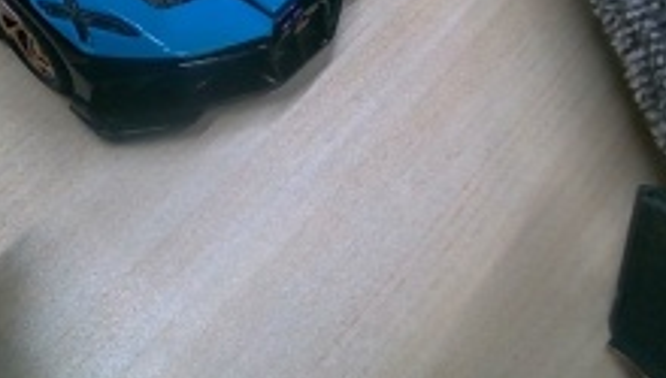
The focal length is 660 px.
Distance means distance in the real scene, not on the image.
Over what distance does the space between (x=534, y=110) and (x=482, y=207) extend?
22 millimetres

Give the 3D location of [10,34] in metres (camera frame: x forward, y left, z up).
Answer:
(0.105, 0.055, 0.027)

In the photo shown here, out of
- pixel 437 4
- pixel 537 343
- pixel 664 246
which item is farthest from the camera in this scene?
pixel 437 4

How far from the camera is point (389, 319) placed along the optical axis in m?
0.103

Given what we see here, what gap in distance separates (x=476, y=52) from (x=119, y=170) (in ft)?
0.225

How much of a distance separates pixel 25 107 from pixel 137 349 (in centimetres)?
4.7

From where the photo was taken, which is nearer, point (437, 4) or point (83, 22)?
point (83, 22)

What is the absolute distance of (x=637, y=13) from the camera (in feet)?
0.338

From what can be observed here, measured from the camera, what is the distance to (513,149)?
4.66 inches

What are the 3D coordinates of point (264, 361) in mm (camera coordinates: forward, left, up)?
(97, 10, -25)

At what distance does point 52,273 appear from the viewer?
0.097 m

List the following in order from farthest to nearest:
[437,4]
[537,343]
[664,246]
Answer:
[437,4] → [537,343] → [664,246]

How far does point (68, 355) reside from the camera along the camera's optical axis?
9.2 centimetres

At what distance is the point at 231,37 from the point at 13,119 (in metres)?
0.042

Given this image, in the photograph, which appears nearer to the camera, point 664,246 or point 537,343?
point 664,246

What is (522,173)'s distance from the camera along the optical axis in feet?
0.383

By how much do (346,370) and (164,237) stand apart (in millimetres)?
34

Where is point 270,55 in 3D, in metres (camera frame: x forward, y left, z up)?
(0.105, 0.010, 0.021)

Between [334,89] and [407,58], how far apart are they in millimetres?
15

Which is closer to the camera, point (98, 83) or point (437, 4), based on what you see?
point (98, 83)

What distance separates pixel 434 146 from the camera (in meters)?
0.117

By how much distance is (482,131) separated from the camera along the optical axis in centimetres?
11.9

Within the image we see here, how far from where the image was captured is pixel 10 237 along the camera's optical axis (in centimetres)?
9.8
